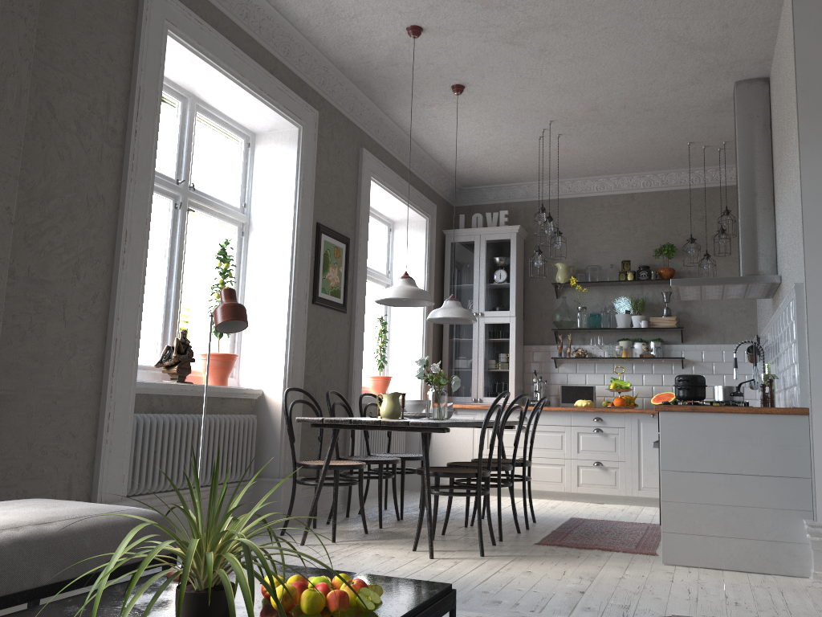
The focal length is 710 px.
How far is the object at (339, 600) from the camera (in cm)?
172.9
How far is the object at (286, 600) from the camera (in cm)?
173.0
